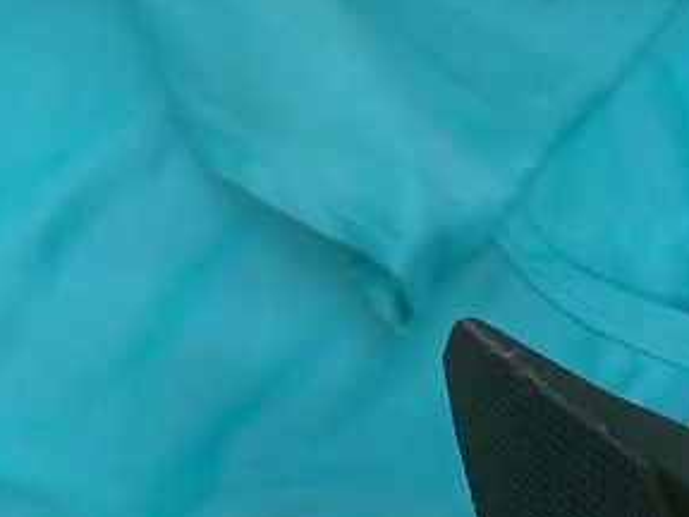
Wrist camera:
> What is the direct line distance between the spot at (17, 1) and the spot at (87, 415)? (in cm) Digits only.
13.4
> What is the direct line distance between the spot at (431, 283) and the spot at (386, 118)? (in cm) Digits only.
4.9
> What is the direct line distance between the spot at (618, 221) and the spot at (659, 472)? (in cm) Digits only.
19.5
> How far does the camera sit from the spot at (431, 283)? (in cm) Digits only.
27.8
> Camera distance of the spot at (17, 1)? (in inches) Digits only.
11.2
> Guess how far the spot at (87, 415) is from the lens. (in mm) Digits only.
293
